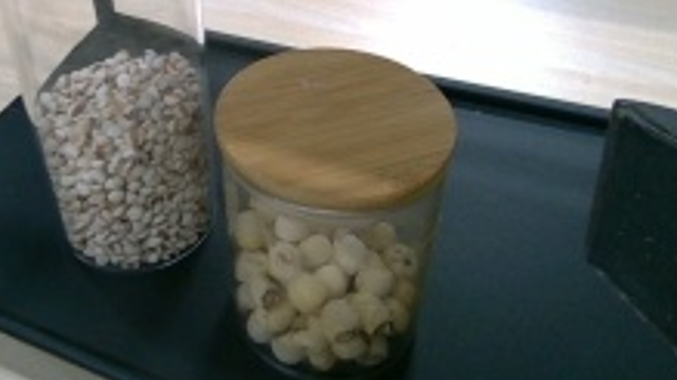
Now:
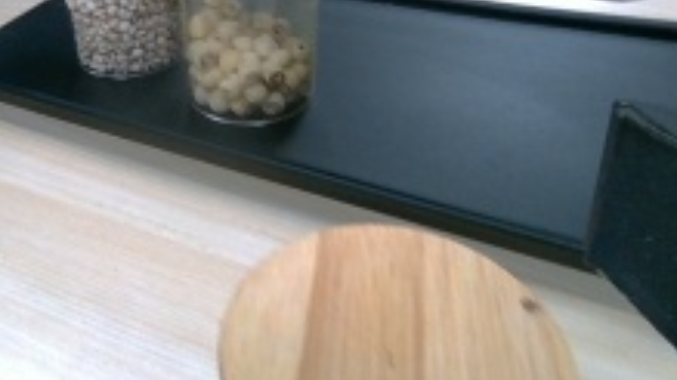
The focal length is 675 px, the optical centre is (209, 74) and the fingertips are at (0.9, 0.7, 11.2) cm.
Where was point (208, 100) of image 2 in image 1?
[272, 343]
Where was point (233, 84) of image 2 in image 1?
[315, 337]
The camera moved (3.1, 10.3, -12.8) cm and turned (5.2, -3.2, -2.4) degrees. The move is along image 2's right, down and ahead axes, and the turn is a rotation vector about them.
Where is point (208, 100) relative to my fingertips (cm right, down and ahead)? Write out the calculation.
Same point in image 1: (272, 343)
Lens distortion: small
With the camera's turn undone = (272, 343) rotated by (-5.2, 3.2, 2.4) degrees = (301, 422)
Disparity in y = 422 − 100 = 322 px
Pixels from centre = 422 − 74 = 348 px
Depth = (focal length × move down − pixels from centre × move ahead) / disparity = (675 × 10.3 − 348 × (-12.8)) / 322 = (6952.5 − (-4454.4)) / 322 = 11406.9 / 322 = 35.4 cm
Right of the camera = (x − centre x) × depth / focal length = (208 − 209) × 35.4 / 675 = -0.1 cm
Down from the camera = (y − centre y) × depth / focal length = (100 − 74) × 35.4 / 675 = 1.4 cm
From the fingertips = (right, down, depth) − fingertips = (-0.1, 1.4, 35.4) − (0.9, 0.7, 11.2) = (-1.0, 0.7, 24.2) cm
Would closing now pinch that exact spot? no
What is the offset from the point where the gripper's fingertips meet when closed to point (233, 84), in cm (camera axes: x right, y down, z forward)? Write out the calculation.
Same point in image 1: (315, 337)
Lens distortion: small
With the camera's turn undone = (315, 337) rotated by (-5.2, 3.2, 2.4) degrees = (346, 419)
Disparity in y = 419 − 84 = 335 px
Pixels from centre = 419 − 74 = 345 px
Depth = (focal length × move down − pixels from centre × move ahead) / disparity = (675 × 10.3 − 345 × (-12.8)) / 335 = (6952.5 − (-4416)) / 335 = 11368.5 / 335 = 33.9 cm
Right of the camera = (x − centre x) × depth / focal length = (233 − 209) × 33.9 / 675 = 1.2 cm
Down from the camera = (y − centre y) × depth / focal length = (84 − 74) × 33.9 / 675 = 0.5 cm
From the fingertips = (right, down, depth) − fingertips = (1.2, 0.5, 33.9) − (0.9, 0.7, 11.2) = (0.3, -0.2, 22.7) cm
Would closing now pinch that exact spot? no
